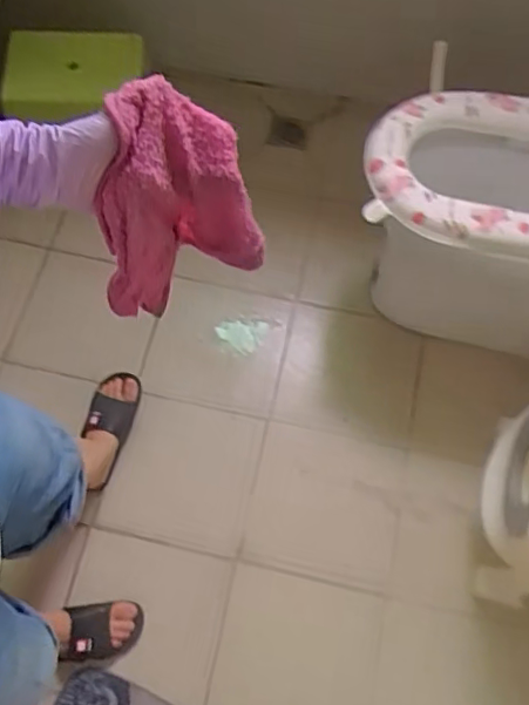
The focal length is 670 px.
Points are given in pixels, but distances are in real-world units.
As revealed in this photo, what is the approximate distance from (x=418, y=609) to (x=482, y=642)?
0.135 metres

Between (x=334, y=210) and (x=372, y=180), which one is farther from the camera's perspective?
(x=334, y=210)

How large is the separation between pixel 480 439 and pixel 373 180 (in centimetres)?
66.9

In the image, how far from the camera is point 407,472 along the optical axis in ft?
4.545

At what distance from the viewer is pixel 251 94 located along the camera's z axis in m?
1.687

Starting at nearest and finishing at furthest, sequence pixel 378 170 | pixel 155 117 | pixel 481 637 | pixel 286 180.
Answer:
pixel 155 117 → pixel 378 170 → pixel 481 637 → pixel 286 180

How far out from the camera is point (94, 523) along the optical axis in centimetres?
129.6

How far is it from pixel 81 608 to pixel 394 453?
0.688 m

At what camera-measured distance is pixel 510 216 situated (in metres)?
1.146

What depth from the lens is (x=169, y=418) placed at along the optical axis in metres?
1.407

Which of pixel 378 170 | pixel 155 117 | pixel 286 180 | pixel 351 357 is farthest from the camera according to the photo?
pixel 286 180

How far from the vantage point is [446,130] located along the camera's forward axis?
4.065 feet

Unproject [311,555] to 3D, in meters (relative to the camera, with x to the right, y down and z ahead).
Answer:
(0.093, 0.404, 1.326)

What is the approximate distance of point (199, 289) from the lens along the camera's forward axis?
1527 mm

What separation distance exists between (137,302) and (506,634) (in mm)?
1073

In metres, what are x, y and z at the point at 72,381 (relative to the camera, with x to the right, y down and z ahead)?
(-0.407, 0.062, 1.407)

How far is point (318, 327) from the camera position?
152.4 centimetres

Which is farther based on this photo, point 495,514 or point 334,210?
point 334,210

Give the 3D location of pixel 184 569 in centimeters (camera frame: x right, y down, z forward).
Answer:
(-15.6, 42.4, 129.6)

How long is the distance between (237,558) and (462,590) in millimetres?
442

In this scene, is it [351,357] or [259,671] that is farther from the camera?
[351,357]

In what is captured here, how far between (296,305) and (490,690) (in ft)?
2.850

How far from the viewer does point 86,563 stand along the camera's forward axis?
1257 mm
